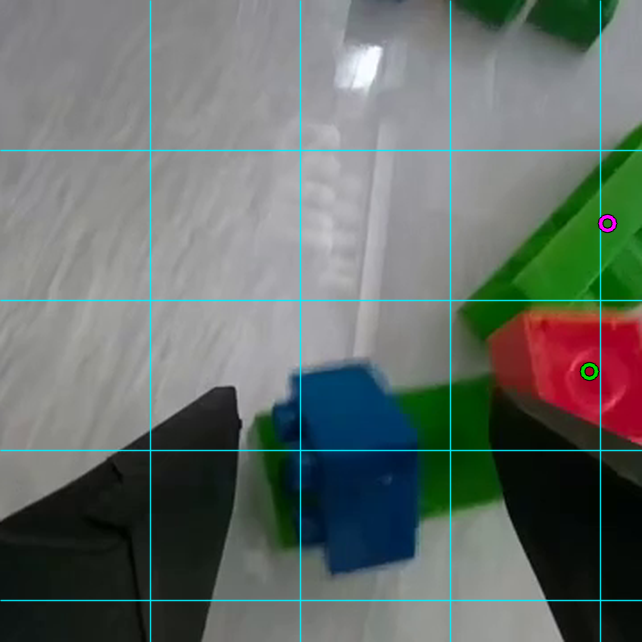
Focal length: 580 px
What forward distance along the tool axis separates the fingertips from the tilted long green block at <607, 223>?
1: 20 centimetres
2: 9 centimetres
2
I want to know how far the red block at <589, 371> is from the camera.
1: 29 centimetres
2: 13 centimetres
2
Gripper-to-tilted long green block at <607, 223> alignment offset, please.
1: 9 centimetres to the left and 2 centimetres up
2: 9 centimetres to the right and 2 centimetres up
2
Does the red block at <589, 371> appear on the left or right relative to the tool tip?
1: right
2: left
1
